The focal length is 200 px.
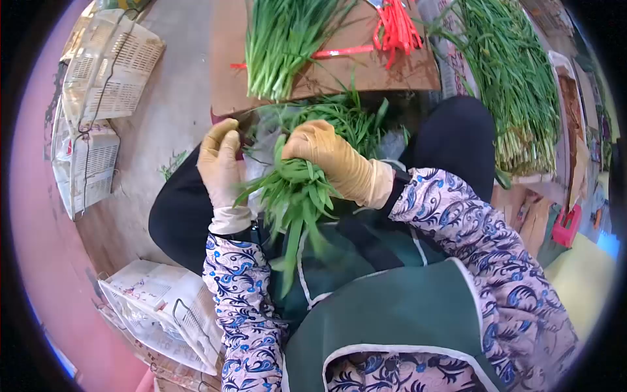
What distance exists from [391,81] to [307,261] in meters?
0.427

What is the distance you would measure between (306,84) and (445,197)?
0.366 meters

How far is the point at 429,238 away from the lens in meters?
0.280

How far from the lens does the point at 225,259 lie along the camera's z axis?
0.237 metres

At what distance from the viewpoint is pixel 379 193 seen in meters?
0.246

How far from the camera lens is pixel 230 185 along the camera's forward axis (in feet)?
0.797

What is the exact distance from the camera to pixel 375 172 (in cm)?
24.6

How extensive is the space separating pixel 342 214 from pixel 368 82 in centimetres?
30.5

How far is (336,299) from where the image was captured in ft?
0.639

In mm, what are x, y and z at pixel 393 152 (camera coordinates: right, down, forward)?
(211, -104, 533)

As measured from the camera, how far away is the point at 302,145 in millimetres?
224

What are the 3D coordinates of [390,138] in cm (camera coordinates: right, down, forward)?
(21.4, -15.0, 56.2)

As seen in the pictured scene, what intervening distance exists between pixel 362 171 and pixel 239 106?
0.350m

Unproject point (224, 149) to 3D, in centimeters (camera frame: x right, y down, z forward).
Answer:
(-12.6, -5.4, 24.7)

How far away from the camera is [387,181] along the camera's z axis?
0.247 metres

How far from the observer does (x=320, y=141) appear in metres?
0.228

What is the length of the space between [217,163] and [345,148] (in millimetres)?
166
